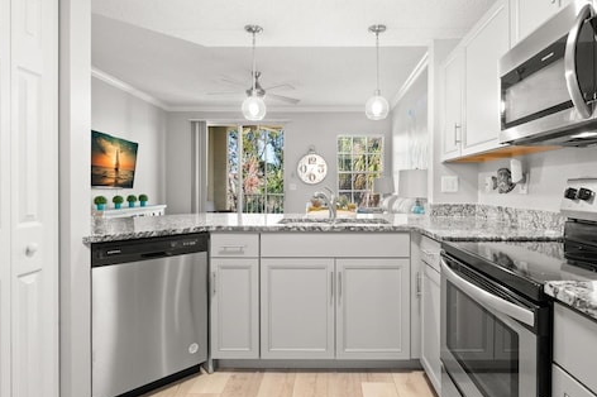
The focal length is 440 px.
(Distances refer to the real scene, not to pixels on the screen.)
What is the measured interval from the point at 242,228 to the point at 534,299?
1.87m

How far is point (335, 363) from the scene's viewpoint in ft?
9.04

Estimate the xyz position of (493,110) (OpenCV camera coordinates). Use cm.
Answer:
(101, -45, 222)

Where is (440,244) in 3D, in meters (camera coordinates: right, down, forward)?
(0.67, 0.22, 2.07)

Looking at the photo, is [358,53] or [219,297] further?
[358,53]

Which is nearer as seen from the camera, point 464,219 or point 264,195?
point 464,219

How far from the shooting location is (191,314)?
2.63m

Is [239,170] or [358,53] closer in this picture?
[358,53]

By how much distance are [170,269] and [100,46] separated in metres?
3.02

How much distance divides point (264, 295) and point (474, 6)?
7.81 feet

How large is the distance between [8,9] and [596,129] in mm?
2150

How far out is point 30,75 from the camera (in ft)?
5.89

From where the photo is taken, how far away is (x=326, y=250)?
2.70m

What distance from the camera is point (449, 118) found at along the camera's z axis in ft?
9.82

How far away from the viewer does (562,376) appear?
98 centimetres

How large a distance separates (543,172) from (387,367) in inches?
58.3

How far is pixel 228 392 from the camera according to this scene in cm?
249

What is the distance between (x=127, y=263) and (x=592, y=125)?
2.13m

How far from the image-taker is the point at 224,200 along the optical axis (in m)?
8.15

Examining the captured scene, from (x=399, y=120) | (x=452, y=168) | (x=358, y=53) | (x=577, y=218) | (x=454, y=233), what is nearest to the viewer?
(x=577, y=218)

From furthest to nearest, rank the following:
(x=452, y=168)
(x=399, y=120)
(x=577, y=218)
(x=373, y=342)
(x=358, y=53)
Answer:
1. (x=399, y=120)
2. (x=358, y=53)
3. (x=452, y=168)
4. (x=373, y=342)
5. (x=577, y=218)

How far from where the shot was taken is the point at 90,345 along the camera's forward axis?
2.17 metres

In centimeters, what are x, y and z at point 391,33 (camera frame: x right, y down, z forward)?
(75, -134, 352)
